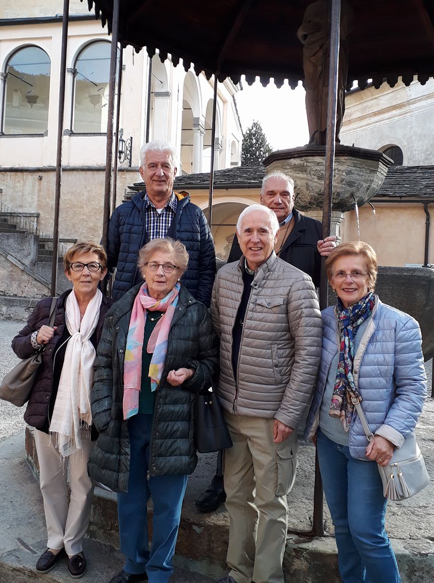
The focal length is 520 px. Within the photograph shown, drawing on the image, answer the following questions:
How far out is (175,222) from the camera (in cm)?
293

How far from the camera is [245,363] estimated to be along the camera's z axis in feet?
7.56

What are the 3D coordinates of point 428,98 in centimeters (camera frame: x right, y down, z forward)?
(853, -779, 2029)

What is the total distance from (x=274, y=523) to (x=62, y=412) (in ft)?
3.61

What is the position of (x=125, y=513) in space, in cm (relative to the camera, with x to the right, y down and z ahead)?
(-42, 102, 243)

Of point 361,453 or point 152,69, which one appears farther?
point 152,69

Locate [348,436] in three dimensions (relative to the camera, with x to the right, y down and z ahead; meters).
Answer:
(0.54, 0.59, 2.12)

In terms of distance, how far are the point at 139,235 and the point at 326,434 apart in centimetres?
148

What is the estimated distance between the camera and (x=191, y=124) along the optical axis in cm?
2344

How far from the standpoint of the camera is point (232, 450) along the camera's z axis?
7.87 ft

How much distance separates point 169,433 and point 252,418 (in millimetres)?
368

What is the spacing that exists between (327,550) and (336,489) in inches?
13.8

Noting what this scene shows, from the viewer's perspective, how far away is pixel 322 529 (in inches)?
97.2

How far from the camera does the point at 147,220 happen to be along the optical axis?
2.96 m

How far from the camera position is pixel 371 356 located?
6.77 feet

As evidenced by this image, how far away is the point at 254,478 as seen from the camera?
7.90 feet

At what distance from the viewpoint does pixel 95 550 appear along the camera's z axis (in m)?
2.85

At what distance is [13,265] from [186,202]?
42.3ft

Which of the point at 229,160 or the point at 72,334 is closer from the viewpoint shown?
the point at 72,334

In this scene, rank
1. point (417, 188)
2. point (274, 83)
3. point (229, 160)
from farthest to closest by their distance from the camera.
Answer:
point (229, 160) → point (417, 188) → point (274, 83)

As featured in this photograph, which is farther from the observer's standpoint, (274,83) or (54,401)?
(274,83)

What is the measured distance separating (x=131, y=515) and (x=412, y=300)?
219cm

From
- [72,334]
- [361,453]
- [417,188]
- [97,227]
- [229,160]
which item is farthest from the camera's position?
[229,160]
